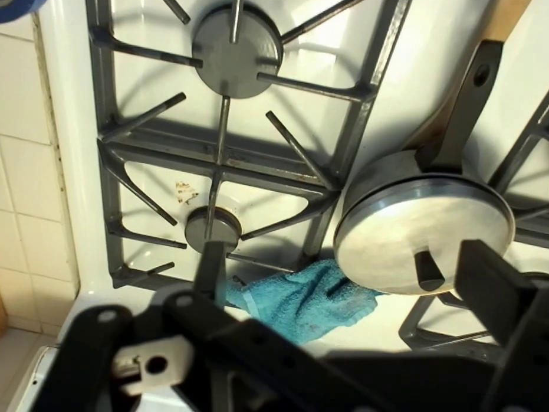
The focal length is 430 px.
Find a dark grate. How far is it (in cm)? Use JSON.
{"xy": [102, 87], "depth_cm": 41.4}
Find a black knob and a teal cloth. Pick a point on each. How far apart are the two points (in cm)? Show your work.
Black knob: pixel (429, 272), depth ~ 36.6 cm
Teal cloth: pixel (310, 309), depth ~ 49.4 cm
Gap across the image ~ 10.6 cm
Depth gap = 49.4 - 36.6 = 12.8 cm
Distance = sqrt(gap across the image**2 + depth gap**2) = sqrt(10.6**2 + 12.8**2) = 16.6 cm
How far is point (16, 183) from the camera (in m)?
0.49
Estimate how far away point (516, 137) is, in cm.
40.3
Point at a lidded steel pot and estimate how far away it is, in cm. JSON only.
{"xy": [401, 240], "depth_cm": 37.3}
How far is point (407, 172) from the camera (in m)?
0.37
